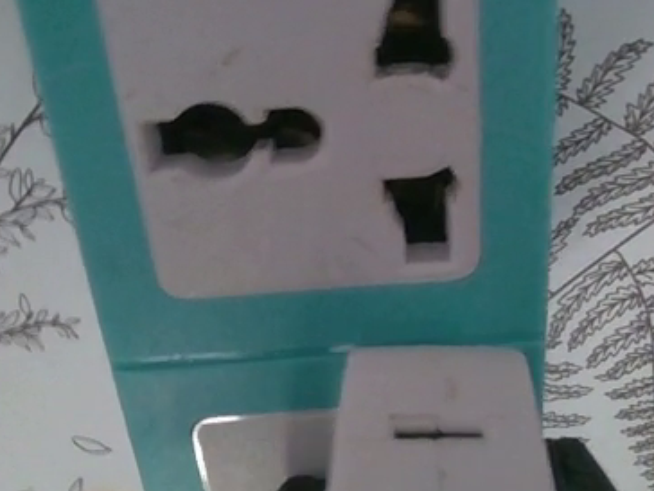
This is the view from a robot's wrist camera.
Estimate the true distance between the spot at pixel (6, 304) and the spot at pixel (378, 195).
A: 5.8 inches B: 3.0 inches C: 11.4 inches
B
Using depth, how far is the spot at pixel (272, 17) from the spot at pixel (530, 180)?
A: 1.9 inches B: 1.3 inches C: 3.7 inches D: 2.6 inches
B
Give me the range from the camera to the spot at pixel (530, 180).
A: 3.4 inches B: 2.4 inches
A
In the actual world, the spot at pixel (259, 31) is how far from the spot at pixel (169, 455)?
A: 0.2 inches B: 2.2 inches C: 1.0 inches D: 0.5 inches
B
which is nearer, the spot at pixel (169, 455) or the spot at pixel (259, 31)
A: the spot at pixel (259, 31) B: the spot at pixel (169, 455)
A
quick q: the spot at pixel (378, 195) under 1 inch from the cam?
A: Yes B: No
B
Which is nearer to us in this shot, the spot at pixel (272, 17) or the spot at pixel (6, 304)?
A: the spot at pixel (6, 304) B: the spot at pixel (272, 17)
B
